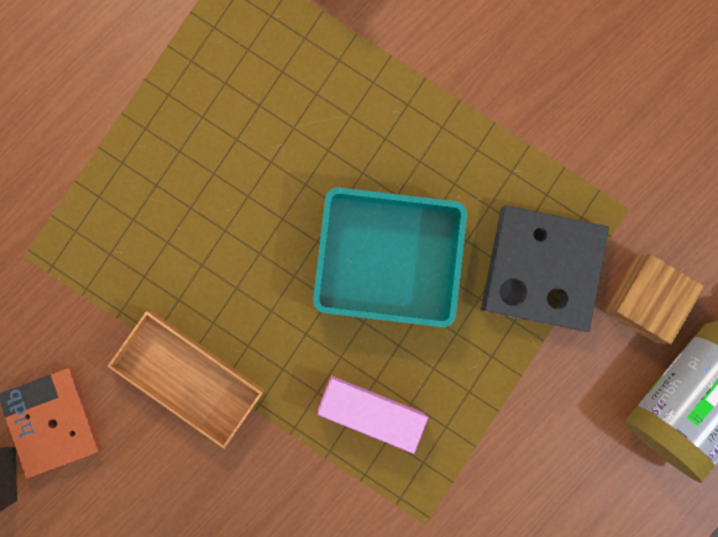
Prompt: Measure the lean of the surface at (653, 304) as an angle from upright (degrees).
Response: 90°

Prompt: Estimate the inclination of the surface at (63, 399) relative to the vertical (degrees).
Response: 90°

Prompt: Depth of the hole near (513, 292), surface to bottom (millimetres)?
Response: 13 mm

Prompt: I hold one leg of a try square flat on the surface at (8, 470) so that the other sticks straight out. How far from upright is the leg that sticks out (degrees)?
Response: 90°

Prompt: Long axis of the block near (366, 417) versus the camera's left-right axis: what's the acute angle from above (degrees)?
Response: 22°

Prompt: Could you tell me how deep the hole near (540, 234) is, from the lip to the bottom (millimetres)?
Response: 18 mm

